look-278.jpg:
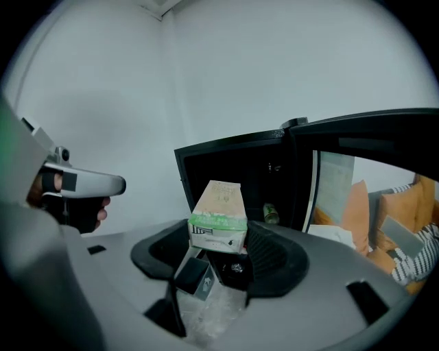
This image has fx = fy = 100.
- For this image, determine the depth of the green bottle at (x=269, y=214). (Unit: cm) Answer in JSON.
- {"estimate_cm": 39.4}
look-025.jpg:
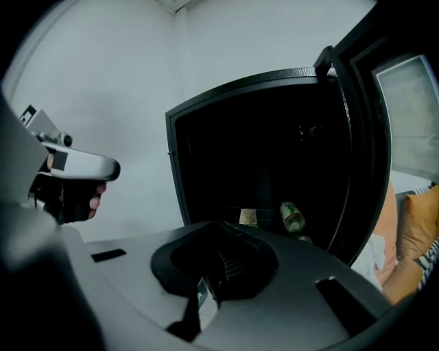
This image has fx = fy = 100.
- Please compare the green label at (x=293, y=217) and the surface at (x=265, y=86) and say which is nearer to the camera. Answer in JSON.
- {"estimate": "surface at (x=265, y=86)"}
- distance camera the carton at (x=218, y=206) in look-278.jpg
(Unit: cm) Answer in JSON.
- {"estimate_cm": 10.4}
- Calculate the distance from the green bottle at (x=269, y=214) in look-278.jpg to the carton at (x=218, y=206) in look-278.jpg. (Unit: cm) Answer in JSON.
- {"estimate_cm": 38.5}
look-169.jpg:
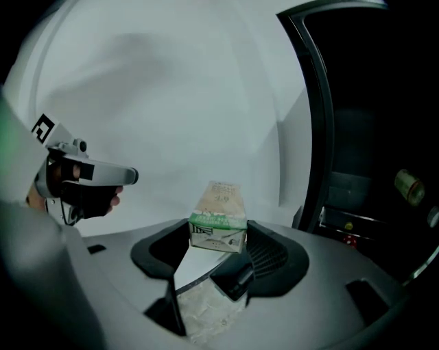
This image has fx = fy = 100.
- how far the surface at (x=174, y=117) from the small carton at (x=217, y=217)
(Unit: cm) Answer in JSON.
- {"estimate_cm": 35.7}
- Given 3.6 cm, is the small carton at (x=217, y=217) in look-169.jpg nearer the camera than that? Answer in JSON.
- {"estimate": false}
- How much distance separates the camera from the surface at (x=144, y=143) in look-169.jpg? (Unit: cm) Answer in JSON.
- {"estimate_cm": 27.6}
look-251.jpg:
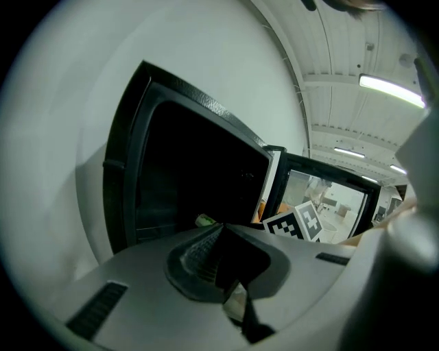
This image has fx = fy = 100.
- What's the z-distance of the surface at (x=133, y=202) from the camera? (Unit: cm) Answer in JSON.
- {"estimate_cm": 9.1}
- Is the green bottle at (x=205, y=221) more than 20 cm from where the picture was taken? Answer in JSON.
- {"estimate": true}
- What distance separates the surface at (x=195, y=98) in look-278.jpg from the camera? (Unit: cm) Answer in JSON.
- {"estimate_cm": 60.1}
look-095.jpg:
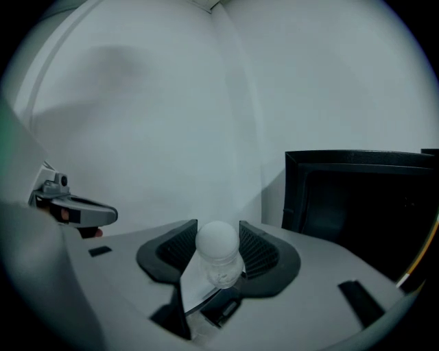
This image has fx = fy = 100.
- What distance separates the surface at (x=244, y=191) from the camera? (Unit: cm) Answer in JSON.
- {"estimate_cm": 59.6}
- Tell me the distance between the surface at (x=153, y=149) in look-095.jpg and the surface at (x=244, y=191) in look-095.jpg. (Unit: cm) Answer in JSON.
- {"estimate_cm": 50.3}
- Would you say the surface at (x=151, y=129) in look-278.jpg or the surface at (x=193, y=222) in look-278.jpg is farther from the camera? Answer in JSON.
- {"estimate": "surface at (x=151, y=129) in look-278.jpg"}
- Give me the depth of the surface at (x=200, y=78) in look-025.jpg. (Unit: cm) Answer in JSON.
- {"estimate_cm": 51.1}
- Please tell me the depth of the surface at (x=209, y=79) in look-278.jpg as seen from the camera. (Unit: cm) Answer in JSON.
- {"estimate_cm": 52.7}
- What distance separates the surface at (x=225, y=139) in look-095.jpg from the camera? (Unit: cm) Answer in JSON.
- {"estimate_cm": 55.1}
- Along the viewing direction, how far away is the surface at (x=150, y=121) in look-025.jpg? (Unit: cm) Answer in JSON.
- {"estimate_cm": 50.0}
